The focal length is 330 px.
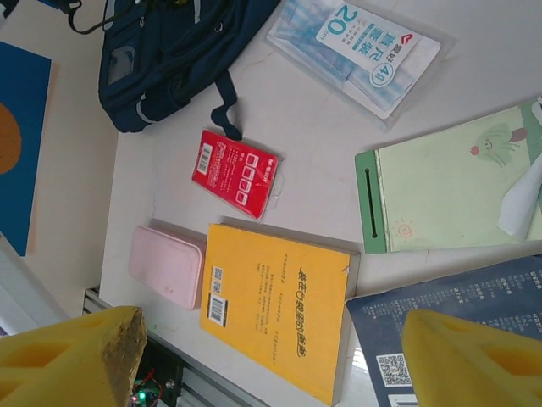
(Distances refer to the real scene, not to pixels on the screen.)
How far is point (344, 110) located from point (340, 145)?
0.118 feet

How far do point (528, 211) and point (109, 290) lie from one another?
0.701 m

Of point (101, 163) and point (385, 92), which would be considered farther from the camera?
point (101, 163)

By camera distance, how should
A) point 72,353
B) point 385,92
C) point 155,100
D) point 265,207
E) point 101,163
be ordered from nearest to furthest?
point 72,353 → point 385,92 → point 265,207 → point 155,100 → point 101,163

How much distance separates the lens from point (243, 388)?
39.1 cm

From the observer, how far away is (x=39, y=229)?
68.5 cm

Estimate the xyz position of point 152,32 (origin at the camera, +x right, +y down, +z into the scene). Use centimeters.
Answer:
(-18.8, -27.5, 53.2)

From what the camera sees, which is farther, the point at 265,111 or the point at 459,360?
the point at 265,111

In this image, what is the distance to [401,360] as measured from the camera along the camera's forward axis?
265mm

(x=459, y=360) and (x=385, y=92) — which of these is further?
(x=385, y=92)

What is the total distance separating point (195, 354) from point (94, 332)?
0.432 m

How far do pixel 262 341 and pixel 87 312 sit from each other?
1.868 ft

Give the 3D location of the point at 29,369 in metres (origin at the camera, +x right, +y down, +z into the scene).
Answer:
(-0.044, 0.030, 0.061)

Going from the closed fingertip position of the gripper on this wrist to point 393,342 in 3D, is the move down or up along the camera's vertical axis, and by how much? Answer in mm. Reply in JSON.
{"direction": "down", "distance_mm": 80}

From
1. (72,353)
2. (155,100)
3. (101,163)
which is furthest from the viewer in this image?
(101,163)

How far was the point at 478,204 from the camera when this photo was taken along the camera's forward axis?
24.3 centimetres

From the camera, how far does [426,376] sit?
0.082 meters

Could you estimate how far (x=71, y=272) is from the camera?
2.408ft

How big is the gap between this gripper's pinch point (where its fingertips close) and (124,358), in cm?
4.0

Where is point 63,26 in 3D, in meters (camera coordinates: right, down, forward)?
(-0.438, -0.377, 0.703)

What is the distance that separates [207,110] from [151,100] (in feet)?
0.388

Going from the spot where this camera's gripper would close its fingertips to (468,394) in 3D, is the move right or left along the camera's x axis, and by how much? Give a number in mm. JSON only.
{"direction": "right", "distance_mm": 38}

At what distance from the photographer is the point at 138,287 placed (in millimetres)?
594

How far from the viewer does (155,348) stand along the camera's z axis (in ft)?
1.710

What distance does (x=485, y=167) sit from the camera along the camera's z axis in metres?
0.244

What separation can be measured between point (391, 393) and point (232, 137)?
335 millimetres

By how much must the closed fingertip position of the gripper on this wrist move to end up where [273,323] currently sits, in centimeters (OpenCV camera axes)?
(0.3, 9.4, 26.1)
